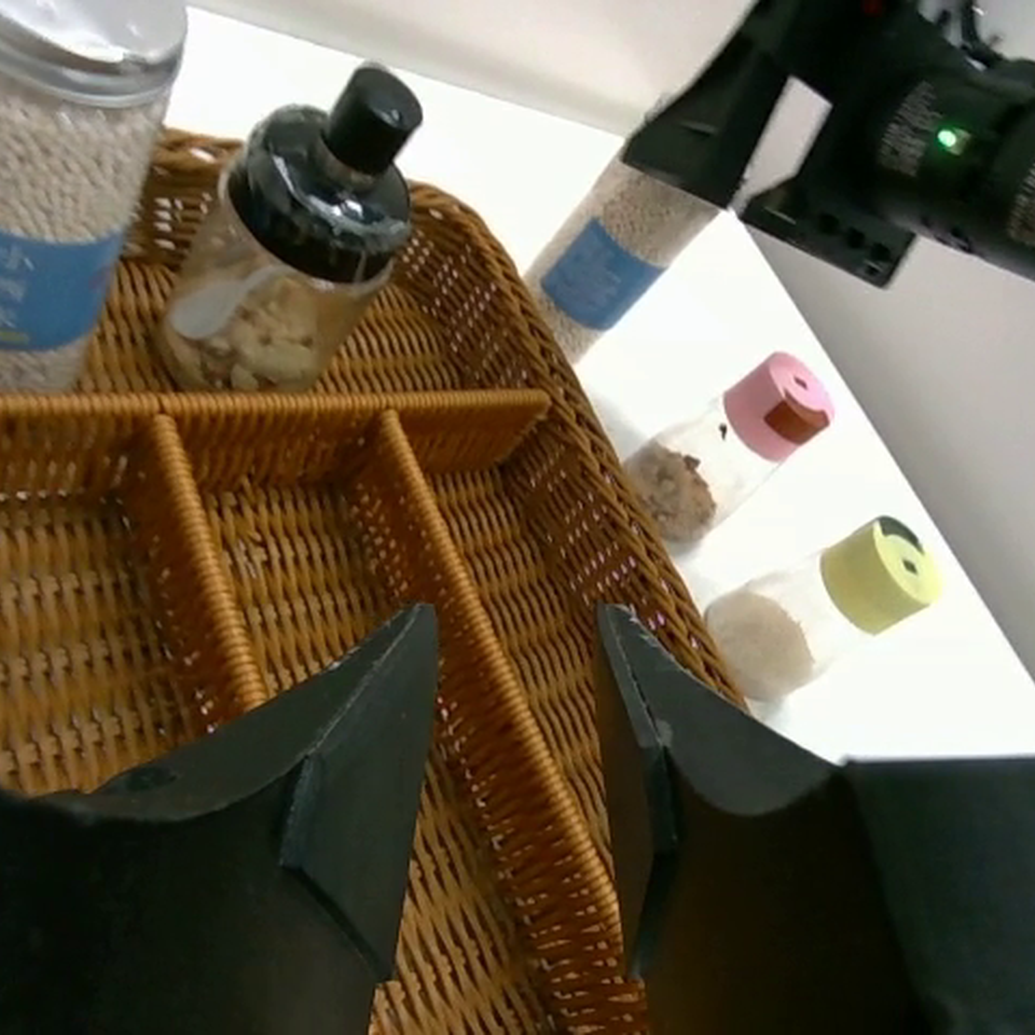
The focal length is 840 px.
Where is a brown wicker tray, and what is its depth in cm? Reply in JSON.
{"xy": [106, 566], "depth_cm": 28.0}
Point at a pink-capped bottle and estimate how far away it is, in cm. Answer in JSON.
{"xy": [699, 468], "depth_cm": 43.9}
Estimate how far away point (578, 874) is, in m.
0.269
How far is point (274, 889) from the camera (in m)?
0.068
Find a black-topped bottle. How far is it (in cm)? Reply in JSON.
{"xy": [298, 246], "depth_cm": 27.2}
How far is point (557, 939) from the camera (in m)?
0.282
